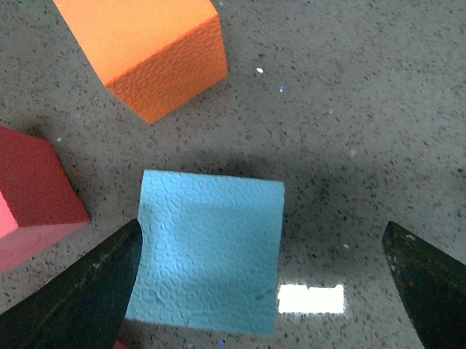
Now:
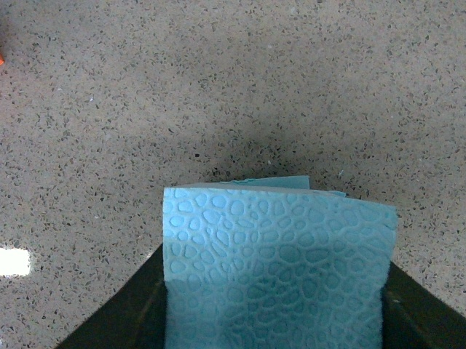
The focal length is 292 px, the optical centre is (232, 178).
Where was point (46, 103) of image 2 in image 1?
[277, 118]
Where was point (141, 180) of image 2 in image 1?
[397, 202]
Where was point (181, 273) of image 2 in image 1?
moved
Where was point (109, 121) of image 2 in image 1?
[353, 135]
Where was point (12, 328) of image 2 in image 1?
out of view
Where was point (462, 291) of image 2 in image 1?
out of view
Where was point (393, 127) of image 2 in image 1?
out of view
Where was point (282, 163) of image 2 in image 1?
out of view
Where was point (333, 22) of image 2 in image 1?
out of view
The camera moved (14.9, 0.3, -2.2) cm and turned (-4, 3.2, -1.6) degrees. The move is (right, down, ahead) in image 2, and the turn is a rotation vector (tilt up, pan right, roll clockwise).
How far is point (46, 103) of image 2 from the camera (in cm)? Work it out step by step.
In image 1: (277, 118)
Lens distortion: small
With the camera's turn undone = (277, 118) rotated by (4, -3.2, 1.6) degrees = (263, 98)
Parallax in x = 263 - 46 = 217 px
Pixels from centre = 263 - 232 = 31 px
Depth = (focal length * move right - pixels from centre * move ahead) / parallax = (292 * 14.9 - 31 * (-2.2)) / 217 = (4350.8 - (-68.2)) / 217 = 4419 / 217 = 20.4 cm
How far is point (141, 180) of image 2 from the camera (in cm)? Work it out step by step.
In image 1: (397, 202)
Lens distortion: small
With the camera's turn undone = (397, 202) rotated by (4, -3.2, 1.6) degrees = (375, 185)
Parallax in x = 375 - 141 = 234 px
Pixels from centre = 375 - 232 = 143 px
Depth = (focal length * move right - pixels from centre * move ahead) / parallax = (292 * 14.9 - 143 * (-2.2)) / 234 = (4350.8 - (-314.6)) / 234 = 4665.4 / 234 = 19.9 cm
